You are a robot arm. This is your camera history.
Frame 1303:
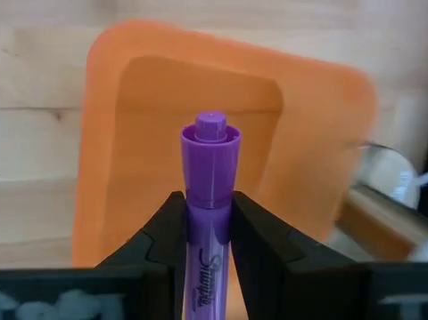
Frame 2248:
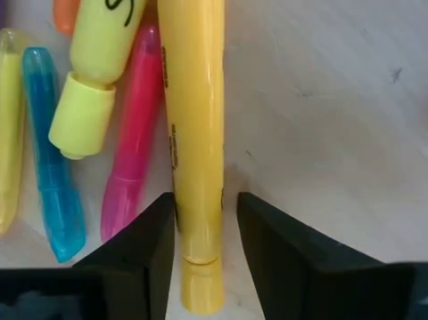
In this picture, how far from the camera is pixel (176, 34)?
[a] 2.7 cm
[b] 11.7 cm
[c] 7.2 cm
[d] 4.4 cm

[c] 7.2 cm

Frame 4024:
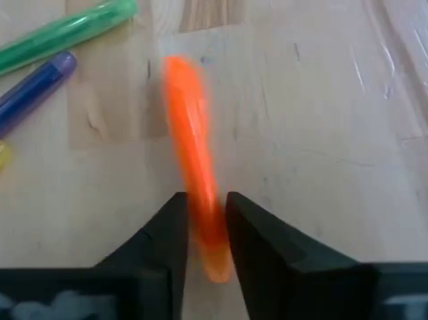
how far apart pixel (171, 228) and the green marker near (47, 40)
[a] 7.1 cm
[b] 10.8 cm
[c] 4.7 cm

[b] 10.8 cm

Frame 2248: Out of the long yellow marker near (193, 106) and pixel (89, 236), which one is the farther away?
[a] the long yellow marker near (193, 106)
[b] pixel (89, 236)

[b] pixel (89, 236)

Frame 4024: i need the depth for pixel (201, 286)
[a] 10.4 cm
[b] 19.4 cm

[a] 10.4 cm

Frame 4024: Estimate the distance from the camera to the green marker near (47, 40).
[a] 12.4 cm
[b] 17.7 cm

[a] 12.4 cm

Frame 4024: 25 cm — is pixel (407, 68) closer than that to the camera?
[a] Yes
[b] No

[a] Yes

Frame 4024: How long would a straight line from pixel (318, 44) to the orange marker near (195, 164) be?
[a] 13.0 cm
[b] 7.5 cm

[b] 7.5 cm

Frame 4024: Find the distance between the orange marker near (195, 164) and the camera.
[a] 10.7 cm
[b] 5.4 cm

[a] 10.7 cm

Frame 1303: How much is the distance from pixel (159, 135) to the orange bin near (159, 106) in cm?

1.9 cm

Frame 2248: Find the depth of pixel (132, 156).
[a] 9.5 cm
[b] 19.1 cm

[a] 9.5 cm

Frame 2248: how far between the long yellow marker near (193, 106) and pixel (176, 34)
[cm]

1.9 cm

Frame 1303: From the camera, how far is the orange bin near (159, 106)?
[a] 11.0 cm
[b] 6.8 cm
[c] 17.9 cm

[c] 17.9 cm

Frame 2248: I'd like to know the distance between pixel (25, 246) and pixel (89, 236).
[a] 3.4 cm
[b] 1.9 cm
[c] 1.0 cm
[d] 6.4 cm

[a] 3.4 cm

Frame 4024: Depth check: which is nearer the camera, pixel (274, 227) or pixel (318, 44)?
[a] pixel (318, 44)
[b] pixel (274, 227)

[b] pixel (274, 227)

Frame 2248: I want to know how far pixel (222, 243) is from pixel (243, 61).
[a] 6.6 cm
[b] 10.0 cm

[a] 6.6 cm

